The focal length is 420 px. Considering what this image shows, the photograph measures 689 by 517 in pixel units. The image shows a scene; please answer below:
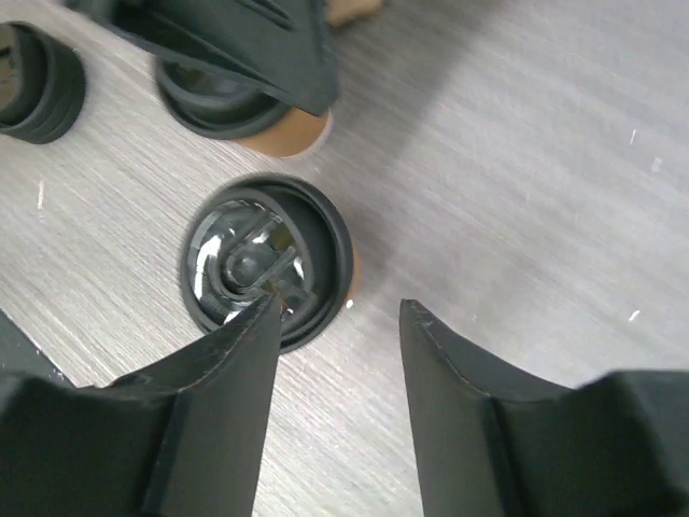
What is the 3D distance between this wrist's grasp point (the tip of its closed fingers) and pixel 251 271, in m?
0.061

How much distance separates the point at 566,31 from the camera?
266 millimetres

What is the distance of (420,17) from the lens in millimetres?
287

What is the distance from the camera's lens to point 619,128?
25.6 cm

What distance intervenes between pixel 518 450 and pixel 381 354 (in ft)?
0.759

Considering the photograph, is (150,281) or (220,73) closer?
(220,73)

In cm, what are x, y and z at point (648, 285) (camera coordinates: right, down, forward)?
(18.0, 1.7, 24.8)

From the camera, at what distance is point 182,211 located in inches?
12.63

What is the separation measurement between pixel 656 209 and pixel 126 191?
37.1 cm

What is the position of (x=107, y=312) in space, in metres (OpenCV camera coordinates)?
(-0.190, 0.044, 0.332)

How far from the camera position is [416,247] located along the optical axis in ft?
0.919

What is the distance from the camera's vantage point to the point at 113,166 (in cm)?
33.7

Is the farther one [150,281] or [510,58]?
[150,281]

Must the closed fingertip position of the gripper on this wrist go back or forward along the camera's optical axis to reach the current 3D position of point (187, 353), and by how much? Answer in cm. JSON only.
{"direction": "back", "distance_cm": 5.8}

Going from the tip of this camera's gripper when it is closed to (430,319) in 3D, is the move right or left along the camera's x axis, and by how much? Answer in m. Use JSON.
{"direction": "right", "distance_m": 0.026}

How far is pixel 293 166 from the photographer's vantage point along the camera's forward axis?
30.2 centimetres

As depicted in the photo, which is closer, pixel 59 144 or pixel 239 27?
pixel 239 27

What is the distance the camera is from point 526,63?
0.886 ft

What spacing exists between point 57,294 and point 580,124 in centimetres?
40.9

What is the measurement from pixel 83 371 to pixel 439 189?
0.309m

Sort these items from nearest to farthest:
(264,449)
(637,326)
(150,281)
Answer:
(637,326) < (264,449) < (150,281)

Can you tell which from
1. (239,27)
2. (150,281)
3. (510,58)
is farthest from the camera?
(150,281)

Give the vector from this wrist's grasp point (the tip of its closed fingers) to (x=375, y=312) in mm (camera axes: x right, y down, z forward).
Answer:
(22, 19, 135)

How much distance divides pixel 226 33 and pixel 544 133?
21.3 cm

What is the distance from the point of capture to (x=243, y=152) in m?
0.312

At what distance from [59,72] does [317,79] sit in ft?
0.945

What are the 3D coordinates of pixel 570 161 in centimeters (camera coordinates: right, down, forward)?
(14.0, -6.1, 26.1)
